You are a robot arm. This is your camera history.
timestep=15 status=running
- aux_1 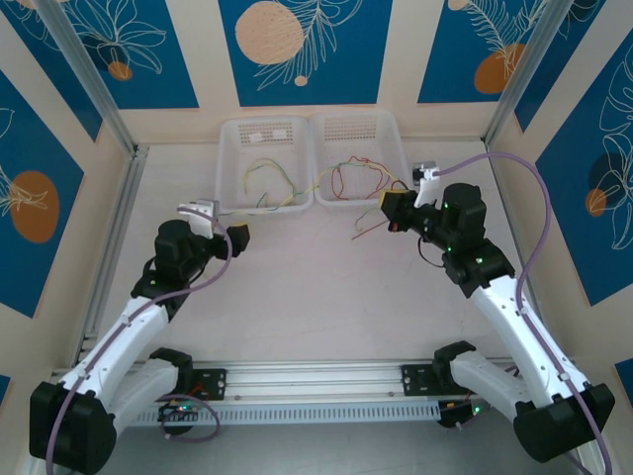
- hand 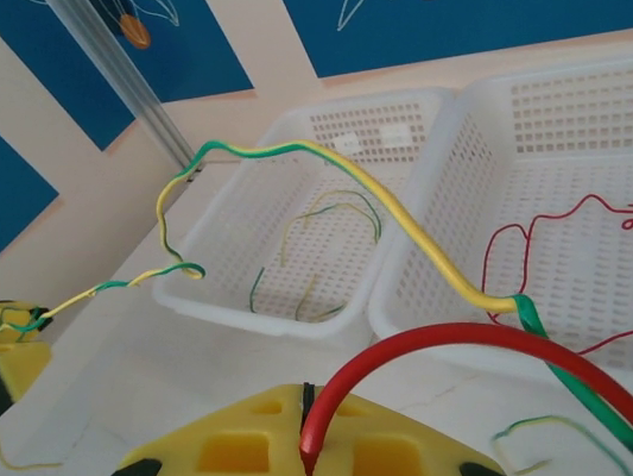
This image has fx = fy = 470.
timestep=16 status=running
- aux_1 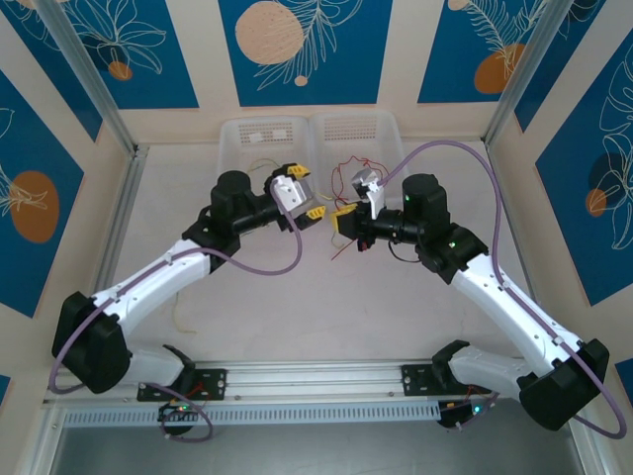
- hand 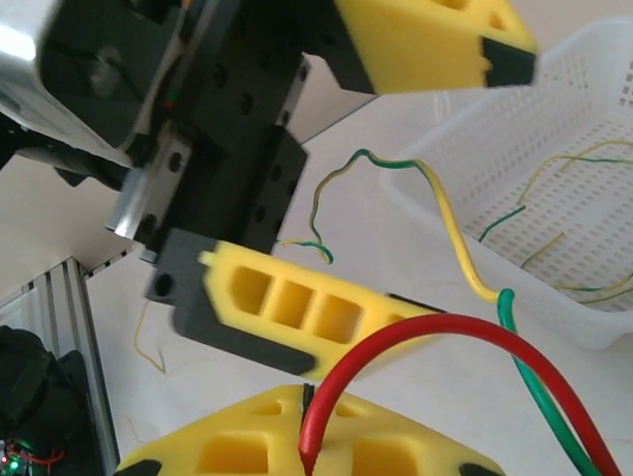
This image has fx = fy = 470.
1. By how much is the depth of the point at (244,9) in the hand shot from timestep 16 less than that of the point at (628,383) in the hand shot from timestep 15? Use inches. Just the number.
5.0
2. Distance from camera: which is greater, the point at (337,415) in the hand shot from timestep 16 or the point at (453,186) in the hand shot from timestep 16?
point at (453,186) in the hand shot from timestep 16
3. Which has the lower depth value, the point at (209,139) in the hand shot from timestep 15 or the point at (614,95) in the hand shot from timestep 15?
point at (614,95) in the hand shot from timestep 15
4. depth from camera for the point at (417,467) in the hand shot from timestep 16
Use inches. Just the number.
2.6
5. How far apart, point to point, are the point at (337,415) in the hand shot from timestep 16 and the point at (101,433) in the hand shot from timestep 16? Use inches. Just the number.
19.1
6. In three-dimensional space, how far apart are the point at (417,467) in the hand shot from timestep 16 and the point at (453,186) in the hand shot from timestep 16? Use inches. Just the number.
18.1
